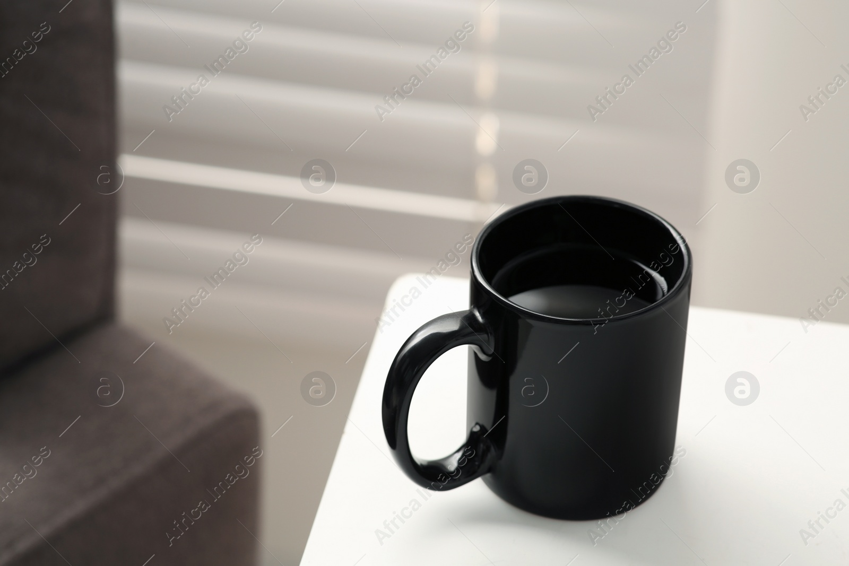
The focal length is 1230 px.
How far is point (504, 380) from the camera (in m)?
0.452
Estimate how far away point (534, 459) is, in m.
0.460
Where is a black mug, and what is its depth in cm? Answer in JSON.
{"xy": [560, 359], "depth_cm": 43.6}
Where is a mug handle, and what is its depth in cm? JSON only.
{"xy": [404, 391], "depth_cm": 44.5}
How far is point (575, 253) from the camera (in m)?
0.495
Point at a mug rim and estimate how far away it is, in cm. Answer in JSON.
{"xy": [597, 201], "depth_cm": 48.8}
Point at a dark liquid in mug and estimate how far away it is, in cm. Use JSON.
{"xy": [580, 283], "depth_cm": 49.1}
